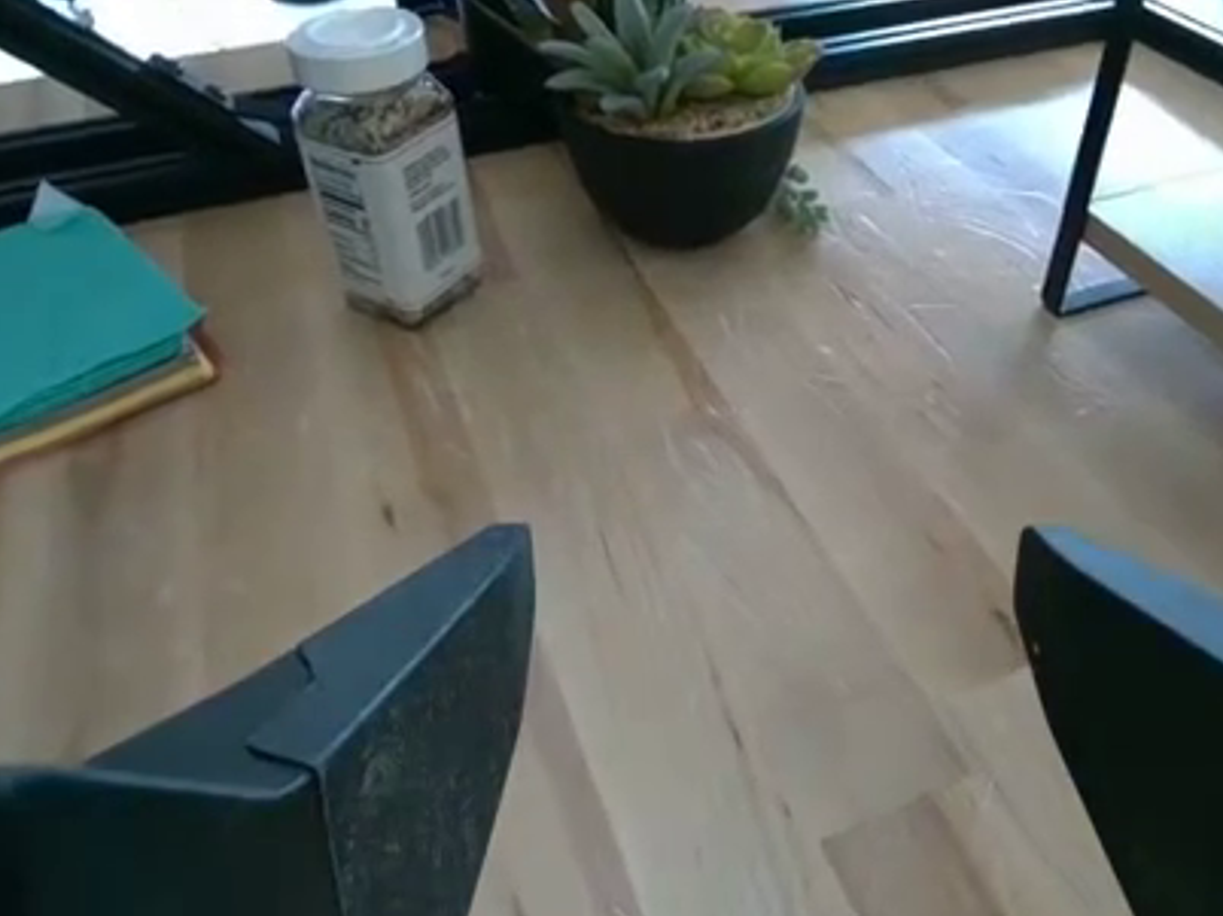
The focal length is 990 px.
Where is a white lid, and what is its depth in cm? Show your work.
Pixel: (354, 47)
Endpoints: (290, 51), (427, 51)
Apparent size = 427 - 290 = 137 px
True size ≈ 4.3 cm
Distance = focal length × true size / apparent size = 990 × 4.3 / 137 = 31.1 cm
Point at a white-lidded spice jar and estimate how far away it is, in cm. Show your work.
Pixel: (375, 120)
Endpoints: (348, 11), (425, 321)
Apparent size = √((425 - 348)² + (321 - 11)²) = 319 px
True size ≈ 11.0 cm
Distance = focal length × true size / apparent size = 990 × 11.0 / 319 = 34.1 cm
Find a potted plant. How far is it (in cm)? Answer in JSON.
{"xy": [679, 74], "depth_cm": 36.8}
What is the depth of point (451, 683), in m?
0.079
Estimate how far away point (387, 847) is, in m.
0.068
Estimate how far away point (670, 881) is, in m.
0.222
